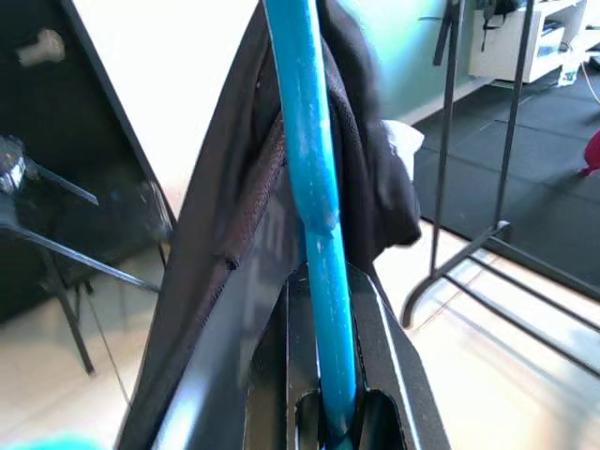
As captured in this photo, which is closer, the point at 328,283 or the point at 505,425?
the point at 328,283

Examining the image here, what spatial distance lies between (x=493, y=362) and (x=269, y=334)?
1.064 meters

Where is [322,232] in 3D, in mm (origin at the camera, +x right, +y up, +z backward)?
(4, -2, -62)

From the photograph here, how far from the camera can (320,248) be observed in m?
0.062

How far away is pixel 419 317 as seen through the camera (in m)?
1.087

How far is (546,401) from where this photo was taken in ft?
2.873

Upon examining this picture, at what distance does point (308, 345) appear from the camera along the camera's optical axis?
66 mm

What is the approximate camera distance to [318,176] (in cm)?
6.0

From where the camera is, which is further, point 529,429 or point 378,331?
point 529,429

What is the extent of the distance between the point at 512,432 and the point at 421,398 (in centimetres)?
99.9

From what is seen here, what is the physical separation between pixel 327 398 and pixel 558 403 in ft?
3.499

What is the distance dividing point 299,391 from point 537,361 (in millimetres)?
1105

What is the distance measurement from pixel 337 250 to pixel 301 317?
1.6cm

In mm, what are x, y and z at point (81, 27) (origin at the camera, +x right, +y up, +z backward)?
(-602, 533, -1055)

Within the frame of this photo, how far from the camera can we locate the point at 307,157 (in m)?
0.059

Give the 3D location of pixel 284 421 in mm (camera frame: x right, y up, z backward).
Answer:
(-2, -31, -60)

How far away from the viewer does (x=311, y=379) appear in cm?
6.2

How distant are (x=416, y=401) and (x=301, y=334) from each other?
22 millimetres

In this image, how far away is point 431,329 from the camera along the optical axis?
1050mm

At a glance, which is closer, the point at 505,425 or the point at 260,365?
the point at 260,365

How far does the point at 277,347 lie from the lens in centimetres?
6.8
